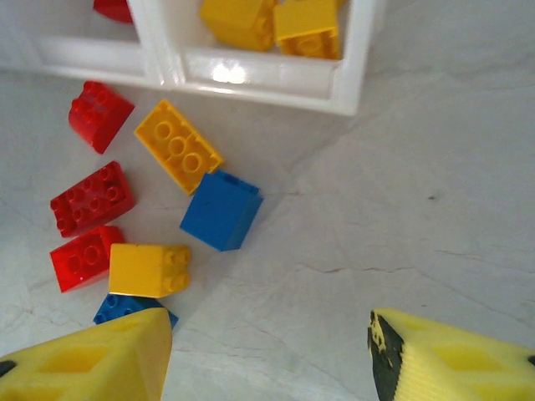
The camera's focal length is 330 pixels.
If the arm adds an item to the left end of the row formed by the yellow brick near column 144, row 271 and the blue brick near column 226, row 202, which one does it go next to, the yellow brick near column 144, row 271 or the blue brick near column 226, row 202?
The yellow brick.
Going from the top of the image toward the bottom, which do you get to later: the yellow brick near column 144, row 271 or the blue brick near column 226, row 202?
The yellow brick.
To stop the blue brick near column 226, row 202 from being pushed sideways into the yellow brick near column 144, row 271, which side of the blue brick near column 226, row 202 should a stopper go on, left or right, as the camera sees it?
Left.
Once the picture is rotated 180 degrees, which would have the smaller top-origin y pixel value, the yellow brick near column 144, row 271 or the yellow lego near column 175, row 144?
The yellow brick.
